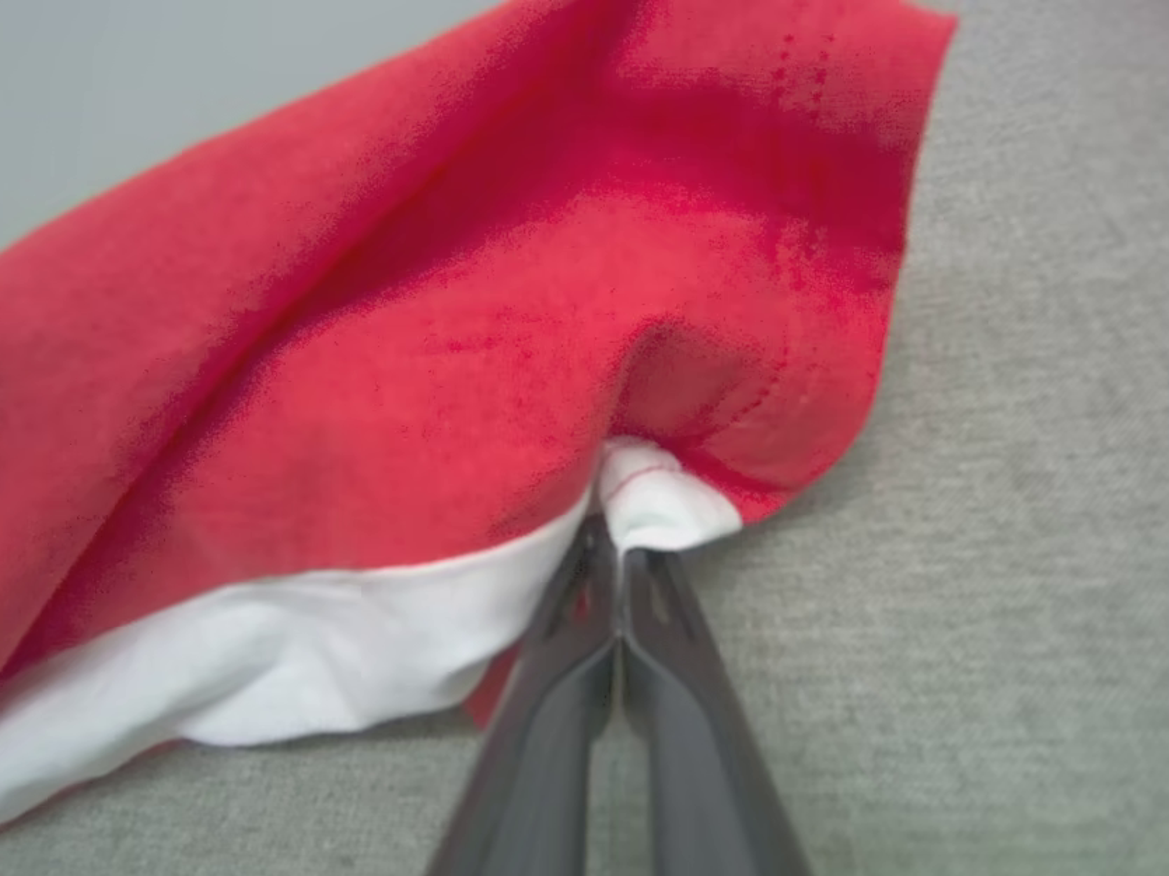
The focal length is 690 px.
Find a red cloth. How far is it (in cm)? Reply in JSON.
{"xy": [539, 246], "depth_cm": 10.1}
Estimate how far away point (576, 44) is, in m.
0.092
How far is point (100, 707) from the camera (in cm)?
11.6
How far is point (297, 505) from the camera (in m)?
0.101
